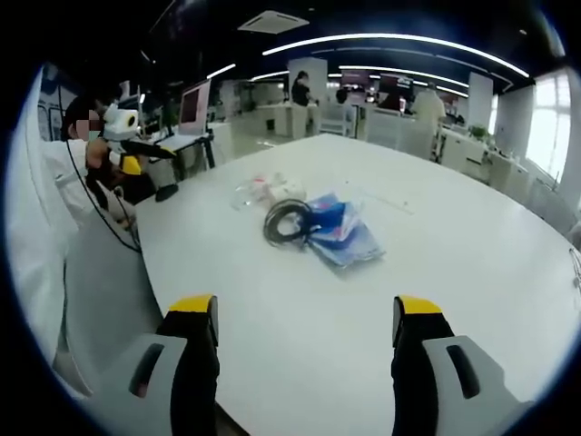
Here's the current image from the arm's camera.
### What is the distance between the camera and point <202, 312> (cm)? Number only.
7.9

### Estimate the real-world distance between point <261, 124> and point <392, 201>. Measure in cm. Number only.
510.8

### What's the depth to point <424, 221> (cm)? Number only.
42.9

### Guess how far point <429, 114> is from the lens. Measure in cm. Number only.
192.9

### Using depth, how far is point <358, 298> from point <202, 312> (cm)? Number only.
25.7

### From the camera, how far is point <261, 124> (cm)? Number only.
483.0

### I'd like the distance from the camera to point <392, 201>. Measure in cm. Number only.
51.1

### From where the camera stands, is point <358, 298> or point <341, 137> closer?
point <358, 298>

